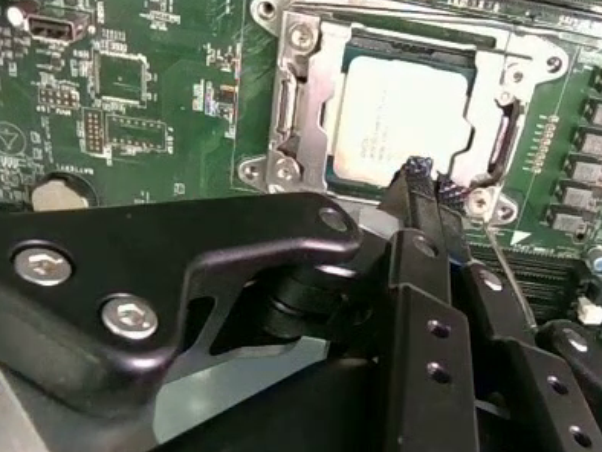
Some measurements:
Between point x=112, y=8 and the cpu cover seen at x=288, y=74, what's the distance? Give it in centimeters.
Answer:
Approximately 5.8 centimeters
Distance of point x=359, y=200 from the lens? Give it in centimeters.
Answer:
Approximately 21.5 centimeters
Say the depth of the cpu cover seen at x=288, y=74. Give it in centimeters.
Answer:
Approximately 19.6 centimeters
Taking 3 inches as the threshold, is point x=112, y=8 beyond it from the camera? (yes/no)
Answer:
Yes
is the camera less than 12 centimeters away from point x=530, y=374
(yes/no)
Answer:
Yes
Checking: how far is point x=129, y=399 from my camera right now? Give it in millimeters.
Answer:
Approximately 72 millimeters
